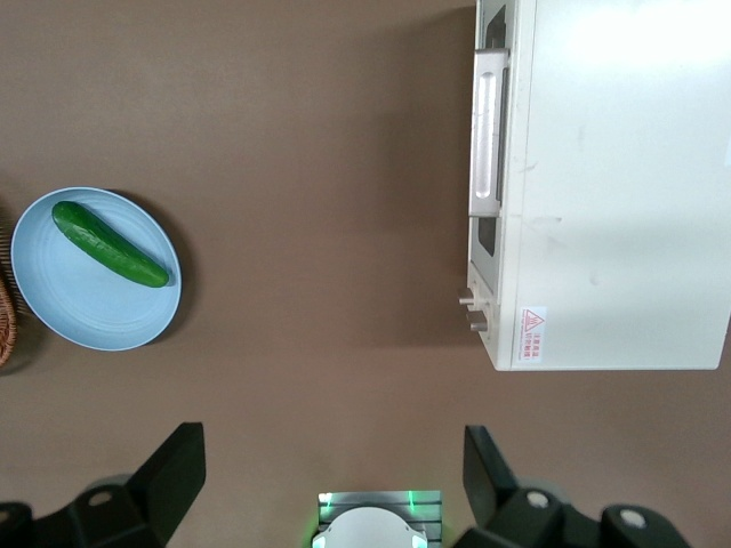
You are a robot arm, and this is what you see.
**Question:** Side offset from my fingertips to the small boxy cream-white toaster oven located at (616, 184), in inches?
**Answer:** right by 8.1

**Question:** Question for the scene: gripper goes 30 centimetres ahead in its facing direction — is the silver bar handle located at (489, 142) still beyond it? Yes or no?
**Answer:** No.

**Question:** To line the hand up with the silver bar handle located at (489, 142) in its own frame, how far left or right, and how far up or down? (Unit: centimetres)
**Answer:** right by 10.6 / up by 13.5

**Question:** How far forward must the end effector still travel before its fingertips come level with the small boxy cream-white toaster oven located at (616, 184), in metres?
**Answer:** 0.212

